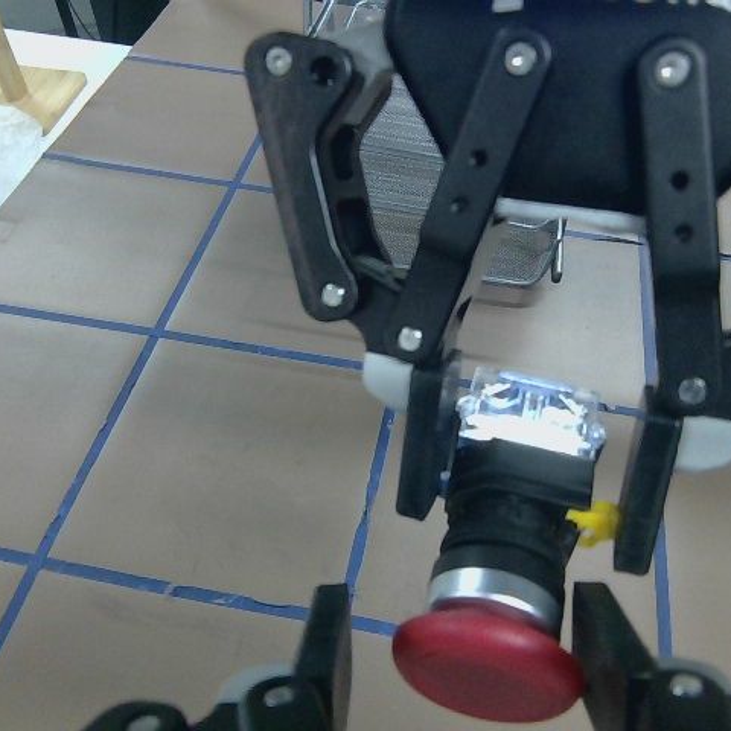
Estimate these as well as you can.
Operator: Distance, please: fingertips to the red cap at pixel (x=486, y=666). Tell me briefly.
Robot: The red cap at pixel (x=486, y=666) lies roughly 2.5 cm from the fingertips.
